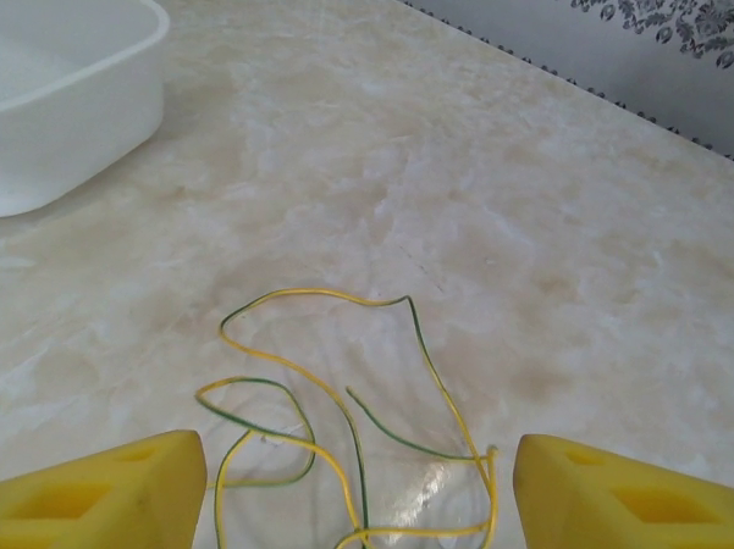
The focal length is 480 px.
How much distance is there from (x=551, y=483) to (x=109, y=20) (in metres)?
0.342

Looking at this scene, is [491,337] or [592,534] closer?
[592,534]

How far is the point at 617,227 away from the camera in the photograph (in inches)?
12.58

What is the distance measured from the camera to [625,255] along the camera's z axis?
0.300 metres

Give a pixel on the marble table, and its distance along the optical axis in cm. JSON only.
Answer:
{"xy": [462, 168], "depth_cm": 33.3}

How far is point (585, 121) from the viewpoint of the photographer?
0.417 metres

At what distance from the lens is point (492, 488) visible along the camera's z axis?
18.3cm

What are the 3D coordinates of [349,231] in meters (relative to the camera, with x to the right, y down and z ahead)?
(-0.010, -0.024, 0.271)

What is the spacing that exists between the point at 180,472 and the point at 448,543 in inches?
4.81

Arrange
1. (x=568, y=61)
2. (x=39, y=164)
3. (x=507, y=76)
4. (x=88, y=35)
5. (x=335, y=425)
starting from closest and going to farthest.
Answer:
(x=335, y=425), (x=39, y=164), (x=88, y=35), (x=507, y=76), (x=568, y=61)

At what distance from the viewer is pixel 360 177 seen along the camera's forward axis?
30.6 cm

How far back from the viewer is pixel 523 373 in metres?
0.225

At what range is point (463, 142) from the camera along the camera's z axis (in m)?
0.358

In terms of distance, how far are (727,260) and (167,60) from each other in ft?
1.378

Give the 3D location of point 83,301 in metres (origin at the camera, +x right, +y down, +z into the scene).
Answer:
(-0.126, 0.012, 0.209)

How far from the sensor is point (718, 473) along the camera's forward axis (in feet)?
0.681

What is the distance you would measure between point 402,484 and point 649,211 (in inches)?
10.74

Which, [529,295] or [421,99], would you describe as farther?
[421,99]

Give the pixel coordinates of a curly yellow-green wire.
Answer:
[340, 400]
